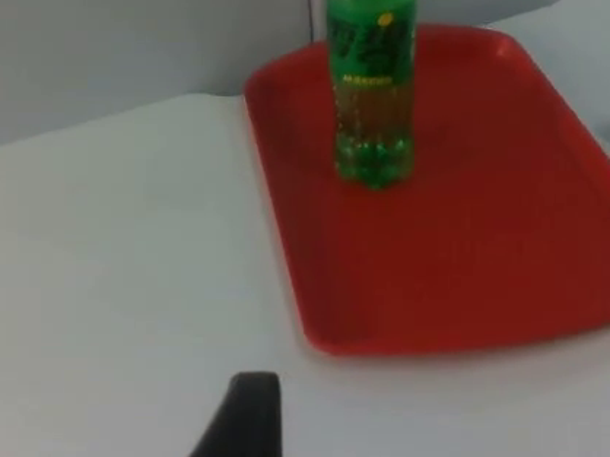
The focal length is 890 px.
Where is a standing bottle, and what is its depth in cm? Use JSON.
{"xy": [374, 41], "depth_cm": 60.2}
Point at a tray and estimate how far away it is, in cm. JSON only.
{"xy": [508, 244], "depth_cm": 62.8}
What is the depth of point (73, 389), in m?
0.564
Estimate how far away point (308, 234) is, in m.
0.652
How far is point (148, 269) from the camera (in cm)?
64.3
